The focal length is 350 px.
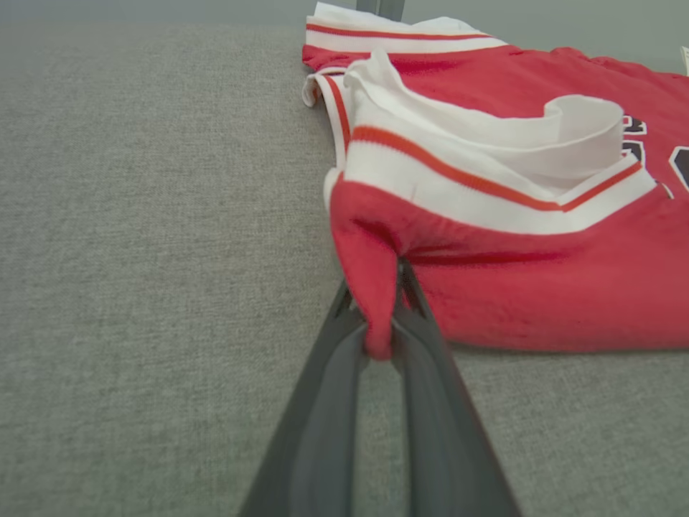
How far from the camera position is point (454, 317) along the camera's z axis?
0.382 ft

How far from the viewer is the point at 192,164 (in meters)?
0.16

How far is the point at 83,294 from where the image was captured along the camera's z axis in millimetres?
120

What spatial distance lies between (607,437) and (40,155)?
24.7 cm

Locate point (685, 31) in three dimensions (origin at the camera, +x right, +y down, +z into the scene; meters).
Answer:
(0.673, -0.447, 0.597)

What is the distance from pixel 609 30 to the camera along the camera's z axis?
0.59 meters

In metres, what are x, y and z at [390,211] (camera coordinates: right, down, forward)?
(0.014, -0.014, 0.104)

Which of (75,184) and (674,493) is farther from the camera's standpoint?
(75,184)

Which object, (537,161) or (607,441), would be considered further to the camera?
(537,161)

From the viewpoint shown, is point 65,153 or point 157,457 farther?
point 65,153

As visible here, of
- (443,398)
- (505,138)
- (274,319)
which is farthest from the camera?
(505,138)

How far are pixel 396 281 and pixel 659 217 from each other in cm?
14.3

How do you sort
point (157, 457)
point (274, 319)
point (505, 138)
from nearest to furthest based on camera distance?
point (157, 457), point (274, 319), point (505, 138)

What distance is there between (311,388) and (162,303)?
3.09 inches

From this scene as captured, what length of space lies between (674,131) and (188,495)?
0.32m

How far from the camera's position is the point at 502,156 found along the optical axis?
0.426 ft

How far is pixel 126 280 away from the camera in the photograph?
4.88 inches

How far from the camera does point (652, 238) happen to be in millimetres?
143

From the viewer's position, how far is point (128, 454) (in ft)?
0.32

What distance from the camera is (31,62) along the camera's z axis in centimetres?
20.4

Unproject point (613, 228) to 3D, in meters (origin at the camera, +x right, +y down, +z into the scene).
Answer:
(0.115, -0.013, 0.140)

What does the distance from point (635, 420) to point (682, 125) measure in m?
0.23

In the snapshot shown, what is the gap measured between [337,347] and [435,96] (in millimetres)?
182
